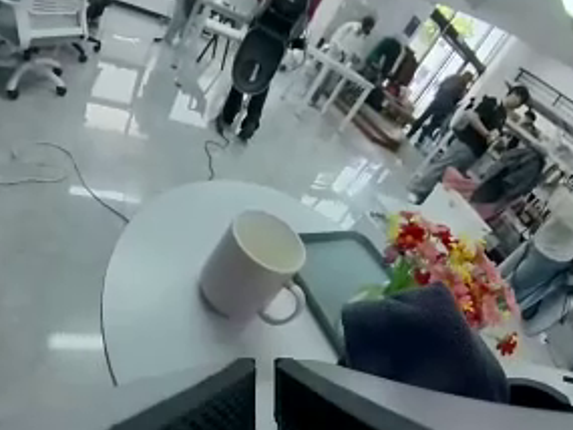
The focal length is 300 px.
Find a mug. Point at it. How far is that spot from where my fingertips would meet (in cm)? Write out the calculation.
Where the fingertips would meet: pixel (282, 352), depth ~ 11.0 cm
Mug: pixel (256, 266), depth ~ 26.9 cm
Forward = object depth - fingertip depth = 26.9 - 11.0 = 15.9 cm
Right of the fingertips ~ -1.3 cm
Down from the fingertips ~ -0.6 cm
Total distance = sqrt(forward**2 + right**2 + down**2) = sqrt(15.9**2 + (-1.3)**2 + (-0.6)**2) = 16.0 cm
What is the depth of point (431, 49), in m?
4.36
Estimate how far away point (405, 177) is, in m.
3.75
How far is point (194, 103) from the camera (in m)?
2.32
